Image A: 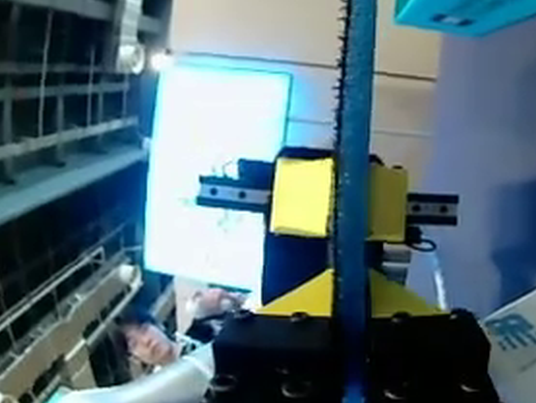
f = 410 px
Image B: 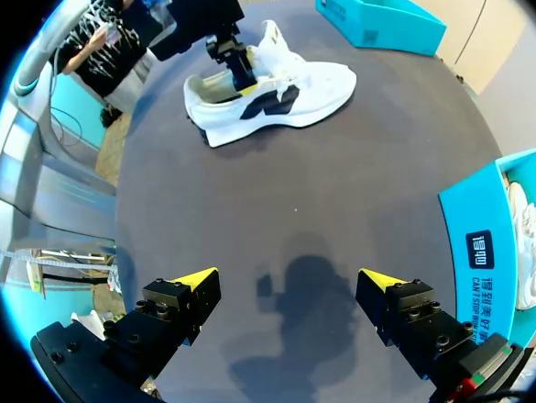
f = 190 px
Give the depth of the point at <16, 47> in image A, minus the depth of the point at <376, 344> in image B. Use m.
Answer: 4.15 m
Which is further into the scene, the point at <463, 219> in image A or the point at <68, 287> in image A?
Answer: the point at <68, 287> in image A
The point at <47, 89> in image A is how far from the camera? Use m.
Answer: ~5.18 m
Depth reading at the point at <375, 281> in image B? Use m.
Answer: ~0.07 m
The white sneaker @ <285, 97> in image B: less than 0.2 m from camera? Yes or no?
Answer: no
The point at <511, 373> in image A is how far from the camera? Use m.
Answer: ~0.10 m
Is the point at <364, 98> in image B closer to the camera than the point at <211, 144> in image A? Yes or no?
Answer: yes
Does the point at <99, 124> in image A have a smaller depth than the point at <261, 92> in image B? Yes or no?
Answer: no
